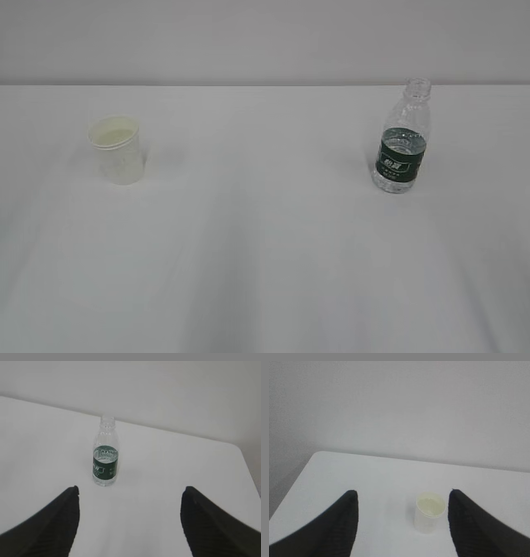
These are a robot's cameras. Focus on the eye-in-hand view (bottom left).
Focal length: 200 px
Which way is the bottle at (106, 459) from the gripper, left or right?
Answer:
left
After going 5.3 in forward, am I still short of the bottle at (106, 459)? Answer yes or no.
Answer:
Yes
